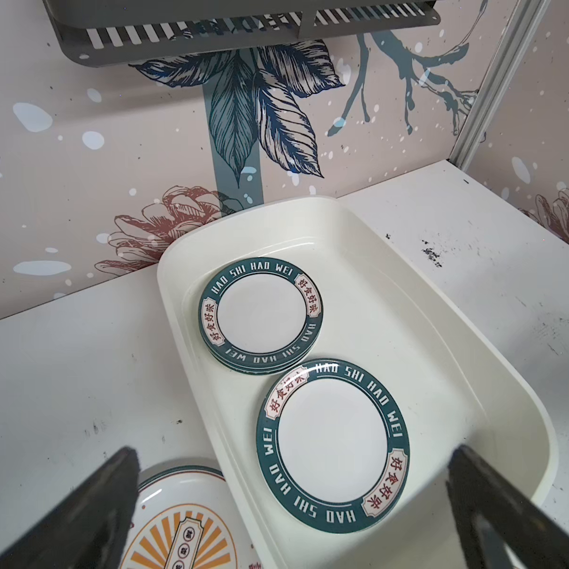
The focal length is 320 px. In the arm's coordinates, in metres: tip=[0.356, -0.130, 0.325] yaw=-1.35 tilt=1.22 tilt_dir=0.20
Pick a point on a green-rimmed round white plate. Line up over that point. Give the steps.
Green-rimmed round white plate: pixel (188, 532)
Spot straight below the gripper: (276, 548)
Error right in the image ≈ -0.090 m
Error up in the image ≈ 0.016 m
Image right, in the arm's axes = (cos(yaw), sin(yaw)) = (cos(-1.35), sin(-1.35)) = (0.219, -0.976)
Image up, in the arm's axes = (-sin(yaw), cos(yaw)) = (0.976, 0.219)
Move = error right · image right + error up · image up = -0.090 · (0.219, -0.976) + 0.016 · (0.976, 0.219) = (-0.004, 0.091) m
Goal = tip + move = (0.356, -0.130) + (-0.004, 0.091) = (0.352, -0.039) m
Length of the move = √((-0.004)² + 0.091²) = 0.091 m
Lined up before moving (within 0.02 m)? 0.091 ≥ 0.02, so no
